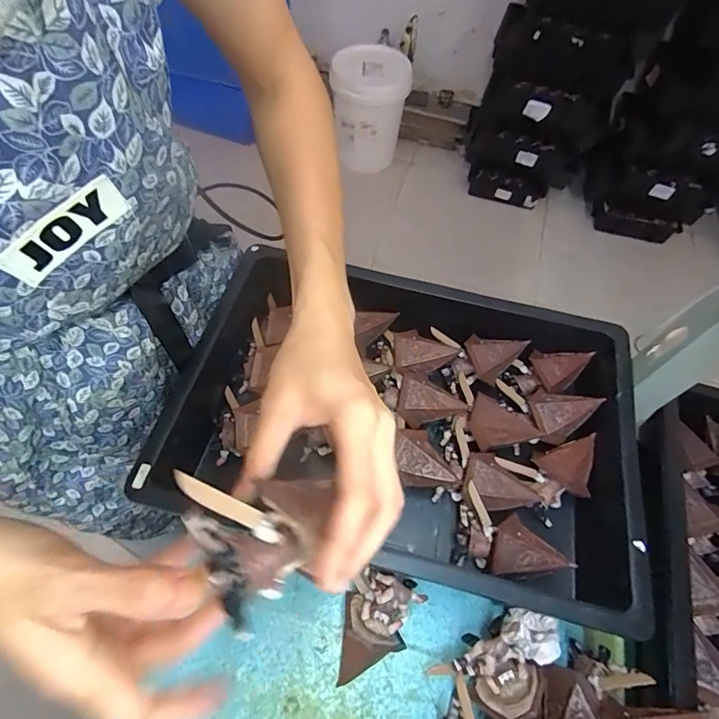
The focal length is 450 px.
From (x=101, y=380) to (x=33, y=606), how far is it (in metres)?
0.24

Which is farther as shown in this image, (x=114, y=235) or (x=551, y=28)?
(x=551, y=28)

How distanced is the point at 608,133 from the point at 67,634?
186.7 centimetres

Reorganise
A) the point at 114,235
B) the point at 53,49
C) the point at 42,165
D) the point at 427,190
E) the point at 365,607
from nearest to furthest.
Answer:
1. the point at 53,49
2. the point at 42,165
3. the point at 114,235
4. the point at 365,607
5. the point at 427,190

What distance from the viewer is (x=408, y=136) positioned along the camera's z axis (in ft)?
6.18

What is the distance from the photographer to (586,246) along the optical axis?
173.2 centimetres

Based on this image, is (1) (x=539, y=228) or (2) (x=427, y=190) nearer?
(1) (x=539, y=228)

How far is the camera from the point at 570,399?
1.609 feet

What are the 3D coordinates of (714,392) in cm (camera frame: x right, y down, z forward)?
(41.3, 3.8, 52.1)

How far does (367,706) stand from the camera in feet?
1.30

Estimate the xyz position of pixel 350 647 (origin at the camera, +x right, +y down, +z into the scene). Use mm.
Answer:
(-9, 270, 420)

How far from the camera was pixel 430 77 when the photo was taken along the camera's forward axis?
1.71 metres

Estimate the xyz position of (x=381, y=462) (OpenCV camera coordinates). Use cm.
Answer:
(1.2, 5.5, 23.9)

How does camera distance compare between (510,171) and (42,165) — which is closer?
(42,165)

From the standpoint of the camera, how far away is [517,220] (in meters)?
1.80

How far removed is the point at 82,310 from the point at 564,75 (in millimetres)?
1493

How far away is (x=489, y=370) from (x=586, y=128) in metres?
1.31

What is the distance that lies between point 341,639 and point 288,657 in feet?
0.17

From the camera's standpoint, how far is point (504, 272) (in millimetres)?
1817

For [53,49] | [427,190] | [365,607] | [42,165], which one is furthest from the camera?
[427,190]

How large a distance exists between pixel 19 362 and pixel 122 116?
0.24 meters

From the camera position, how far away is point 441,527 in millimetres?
473

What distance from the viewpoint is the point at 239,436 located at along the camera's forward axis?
0.46 metres
